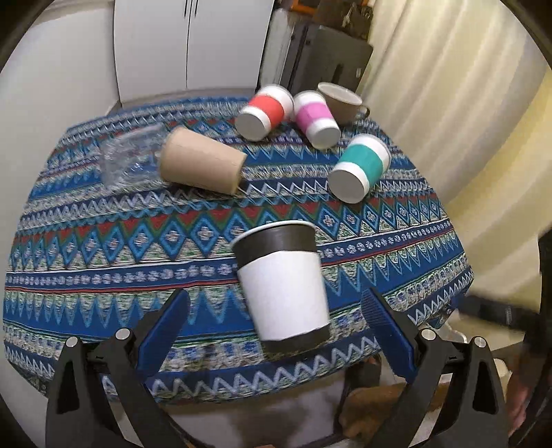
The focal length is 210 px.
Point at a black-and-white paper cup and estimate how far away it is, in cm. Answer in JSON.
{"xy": [281, 283], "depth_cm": 14.5}
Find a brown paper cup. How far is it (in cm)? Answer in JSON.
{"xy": [202, 164], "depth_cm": 20.1}
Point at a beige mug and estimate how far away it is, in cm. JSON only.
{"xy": [342, 102], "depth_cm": 34.1}
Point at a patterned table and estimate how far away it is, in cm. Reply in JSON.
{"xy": [104, 269], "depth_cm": 16.6}
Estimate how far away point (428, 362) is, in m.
0.05
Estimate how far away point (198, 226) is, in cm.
21.6
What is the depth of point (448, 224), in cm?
31.5
